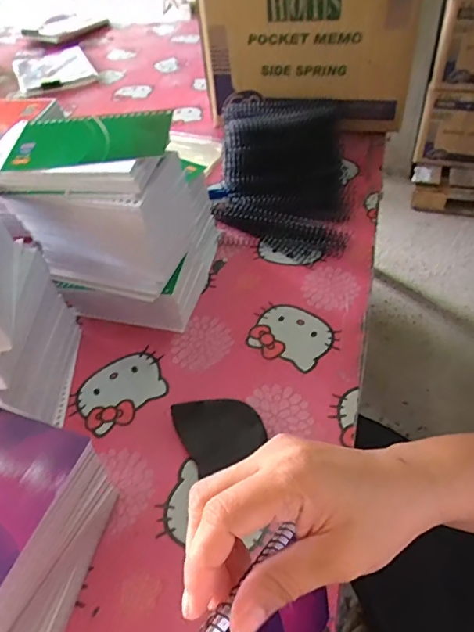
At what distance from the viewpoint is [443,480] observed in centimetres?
22.9

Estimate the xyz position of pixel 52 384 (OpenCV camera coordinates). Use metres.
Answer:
(-0.169, 0.063, 0.428)

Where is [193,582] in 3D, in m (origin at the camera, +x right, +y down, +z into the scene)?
(-0.017, 0.106, 0.187)

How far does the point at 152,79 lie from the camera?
0.967 meters

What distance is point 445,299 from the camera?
5.478 feet

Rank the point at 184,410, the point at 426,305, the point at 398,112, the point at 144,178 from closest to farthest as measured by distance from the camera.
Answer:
1. the point at 144,178
2. the point at 184,410
3. the point at 398,112
4. the point at 426,305

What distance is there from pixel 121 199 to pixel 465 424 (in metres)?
1.226

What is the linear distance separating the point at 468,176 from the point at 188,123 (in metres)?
1.516

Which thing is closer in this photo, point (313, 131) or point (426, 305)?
point (313, 131)

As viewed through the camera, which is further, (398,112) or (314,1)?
(398,112)

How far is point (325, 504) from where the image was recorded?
196 mm

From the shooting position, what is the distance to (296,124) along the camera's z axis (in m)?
0.631

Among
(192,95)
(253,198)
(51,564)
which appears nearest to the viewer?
(51,564)

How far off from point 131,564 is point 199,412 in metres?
0.123

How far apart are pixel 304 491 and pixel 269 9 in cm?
68.1

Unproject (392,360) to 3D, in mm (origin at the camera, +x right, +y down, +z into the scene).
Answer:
(465, 135, 1402)

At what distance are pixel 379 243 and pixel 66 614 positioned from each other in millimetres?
1705

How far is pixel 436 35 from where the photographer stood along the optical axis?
1.703 meters

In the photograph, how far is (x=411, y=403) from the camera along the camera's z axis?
1310mm

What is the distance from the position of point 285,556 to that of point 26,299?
11.45 inches

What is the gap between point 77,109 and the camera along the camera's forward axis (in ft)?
2.987

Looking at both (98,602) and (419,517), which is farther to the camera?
(98,602)

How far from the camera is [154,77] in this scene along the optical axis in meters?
0.973
